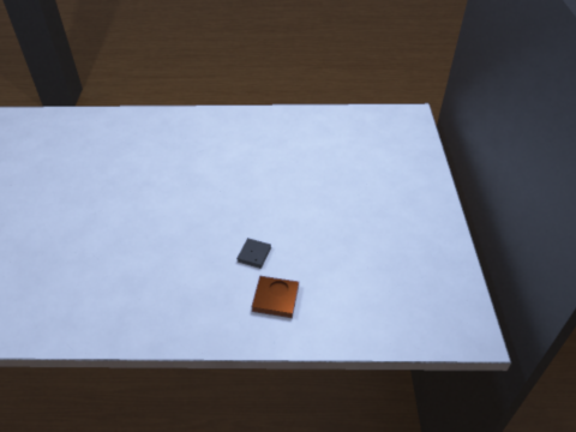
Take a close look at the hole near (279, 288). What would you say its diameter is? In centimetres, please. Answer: 3.9
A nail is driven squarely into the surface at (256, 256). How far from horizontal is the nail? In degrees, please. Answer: 89
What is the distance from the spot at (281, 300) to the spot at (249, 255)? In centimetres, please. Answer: 13.7
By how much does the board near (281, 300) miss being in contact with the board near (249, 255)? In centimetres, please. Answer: 3.0
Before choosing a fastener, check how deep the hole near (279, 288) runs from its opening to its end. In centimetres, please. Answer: 0.7
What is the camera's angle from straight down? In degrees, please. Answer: 44
